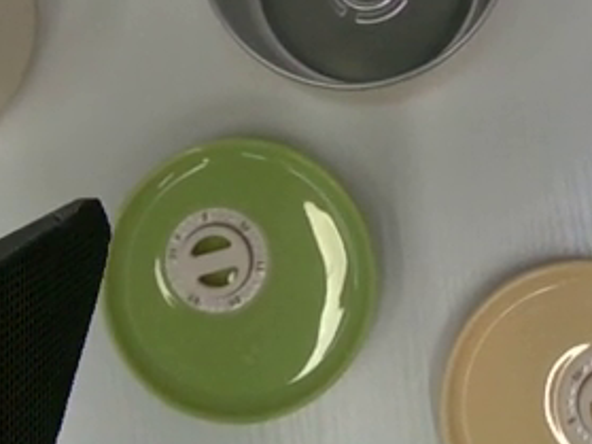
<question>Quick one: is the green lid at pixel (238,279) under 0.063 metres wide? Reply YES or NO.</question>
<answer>NO</answer>
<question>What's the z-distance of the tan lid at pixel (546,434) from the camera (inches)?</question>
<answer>12.9 inches</answer>
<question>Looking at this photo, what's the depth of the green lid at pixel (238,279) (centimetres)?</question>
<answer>34.2 centimetres</answer>
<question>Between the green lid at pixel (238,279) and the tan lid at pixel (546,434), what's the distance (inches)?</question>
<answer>5.4 inches</answer>
